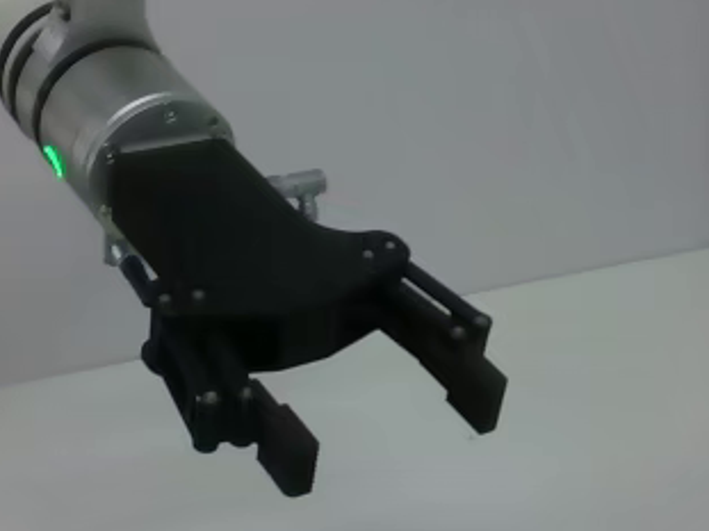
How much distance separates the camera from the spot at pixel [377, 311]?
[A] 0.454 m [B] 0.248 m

A

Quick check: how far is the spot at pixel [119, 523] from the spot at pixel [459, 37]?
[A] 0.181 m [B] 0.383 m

B

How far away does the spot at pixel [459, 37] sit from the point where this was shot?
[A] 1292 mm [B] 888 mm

B

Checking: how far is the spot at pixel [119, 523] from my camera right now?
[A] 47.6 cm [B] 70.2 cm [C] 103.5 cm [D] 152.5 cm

B

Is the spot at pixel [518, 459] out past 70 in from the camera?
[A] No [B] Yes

A

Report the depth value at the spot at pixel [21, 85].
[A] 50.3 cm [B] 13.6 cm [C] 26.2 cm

A

